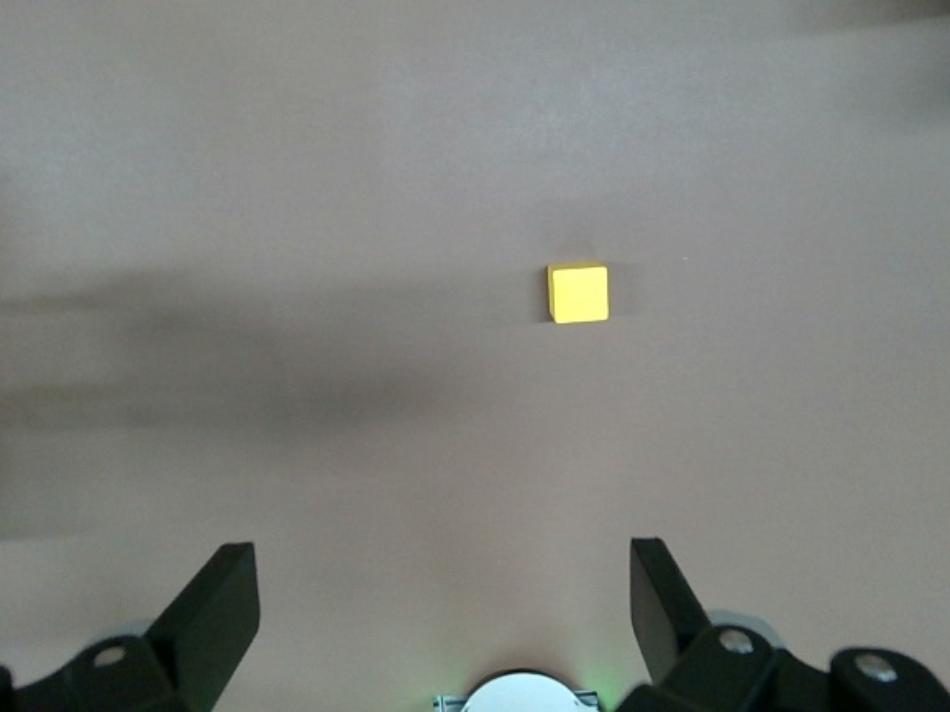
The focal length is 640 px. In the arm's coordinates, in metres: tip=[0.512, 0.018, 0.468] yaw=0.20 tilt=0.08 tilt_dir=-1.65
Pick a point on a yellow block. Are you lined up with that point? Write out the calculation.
Yellow block: pixel (578, 297)
Where the gripper would land: (481, 288)
Error right in the picture ~ 0.089 m
Error up in the picture ~ -0.003 m
Picture right, in the arm's axes = (cos(yaw), sin(yaw)) = (cos(0.20), sin(0.20)) = (0.980, 0.199)
Picture up, in the arm's axes = (-sin(yaw), cos(yaw)) = (-0.199, 0.980)
Move = error right * picture right + error up * picture up = 0.089 * (0.980, 0.199) + (-0.003) * (-0.199, 0.980) = (0.088, 0.015) m
Goal = tip + move = (0.512, 0.018) + (0.088, 0.015) = (0.600, 0.033) m
Length of the move = sqrt(0.088**2 + 0.015**2) = 0.089 m
Lined up (within 0.02 m)? 0.089 >= 0.02, so no
